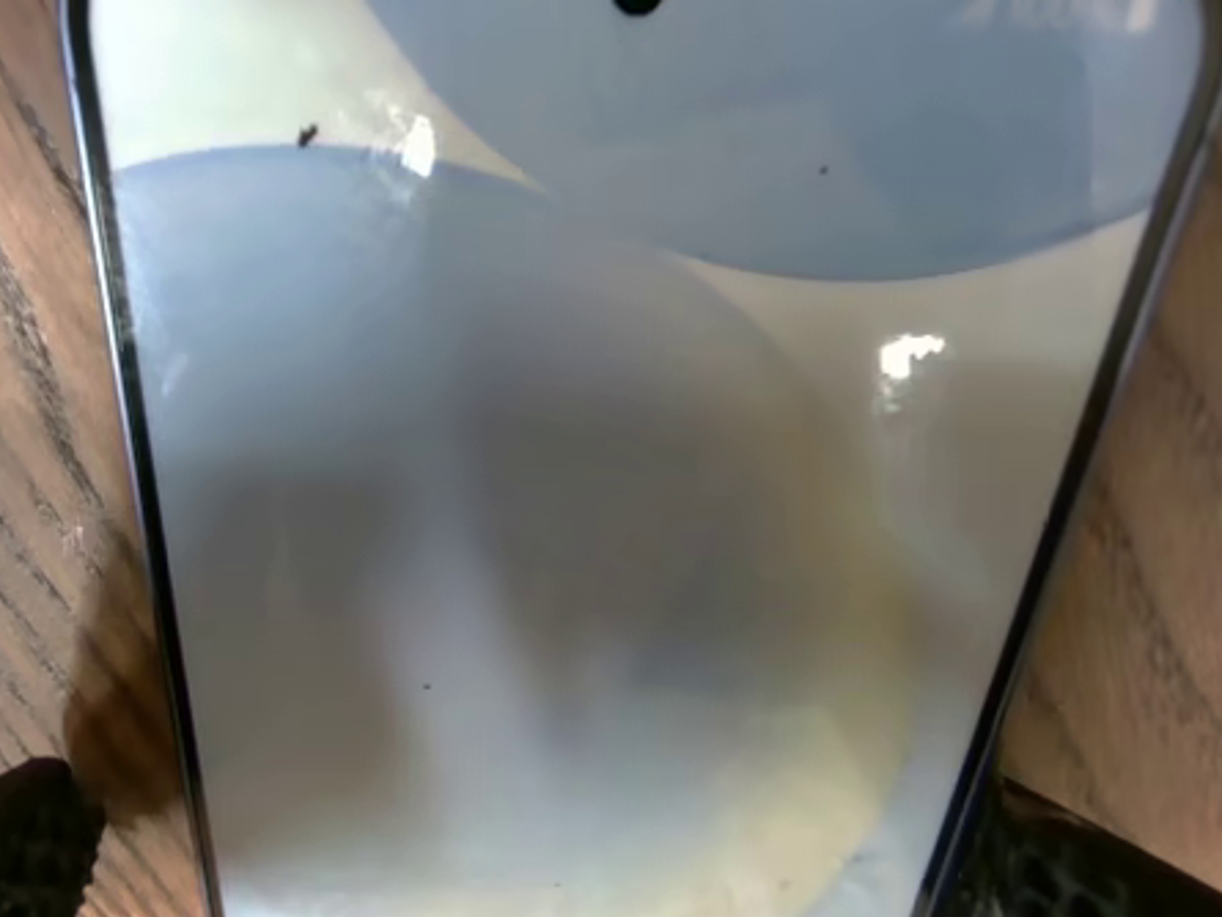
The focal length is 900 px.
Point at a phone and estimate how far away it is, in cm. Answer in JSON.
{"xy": [624, 292], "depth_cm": 7.1}
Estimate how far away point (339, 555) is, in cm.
8.2
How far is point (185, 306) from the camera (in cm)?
7.3
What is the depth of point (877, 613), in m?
0.08
